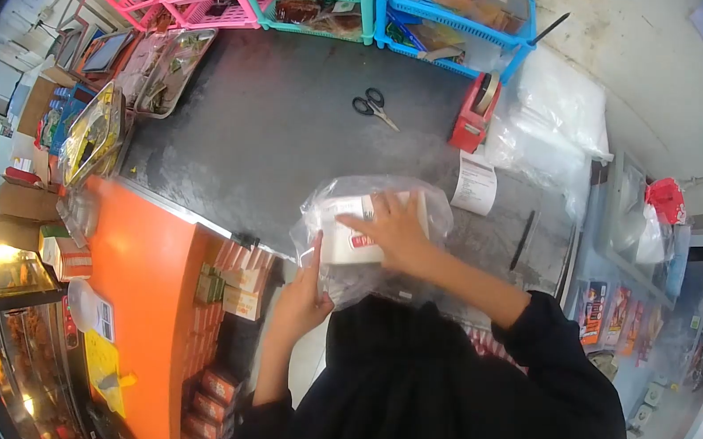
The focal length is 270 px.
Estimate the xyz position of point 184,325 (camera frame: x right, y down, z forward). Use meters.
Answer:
(-0.434, 0.270, 0.569)

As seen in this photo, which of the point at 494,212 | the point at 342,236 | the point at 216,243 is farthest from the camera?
the point at 216,243

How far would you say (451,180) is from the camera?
519 millimetres

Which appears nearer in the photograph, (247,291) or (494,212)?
(494,212)

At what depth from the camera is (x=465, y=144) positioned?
0.488 meters

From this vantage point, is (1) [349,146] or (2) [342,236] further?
(1) [349,146]

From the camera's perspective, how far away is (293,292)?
0.350 m

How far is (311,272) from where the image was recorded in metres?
0.353

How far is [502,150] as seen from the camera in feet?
1.592

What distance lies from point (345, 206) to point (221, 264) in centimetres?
55.6

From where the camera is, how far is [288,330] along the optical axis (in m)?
0.339

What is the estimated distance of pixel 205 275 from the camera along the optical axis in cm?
97.9

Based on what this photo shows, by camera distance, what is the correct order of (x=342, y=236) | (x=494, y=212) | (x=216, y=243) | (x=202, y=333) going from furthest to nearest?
(x=202, y=333), (x=216, y=243), (x=494, y=212), (x=342, y=236)

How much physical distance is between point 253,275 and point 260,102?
2.349ft

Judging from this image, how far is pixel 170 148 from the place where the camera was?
57.1cm

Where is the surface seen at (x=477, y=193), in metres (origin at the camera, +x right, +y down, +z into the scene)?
(0.234, -0.050, 0.468)

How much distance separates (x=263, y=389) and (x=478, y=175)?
518 mm

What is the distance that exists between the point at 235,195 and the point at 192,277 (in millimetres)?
240

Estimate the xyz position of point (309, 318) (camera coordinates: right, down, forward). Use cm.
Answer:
(-5.8, 13.6, 35.6)

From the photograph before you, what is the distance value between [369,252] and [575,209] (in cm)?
48.8

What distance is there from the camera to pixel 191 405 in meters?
0.915

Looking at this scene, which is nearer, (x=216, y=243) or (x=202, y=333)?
(x=216, y=243)

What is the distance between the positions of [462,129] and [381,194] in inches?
8.43
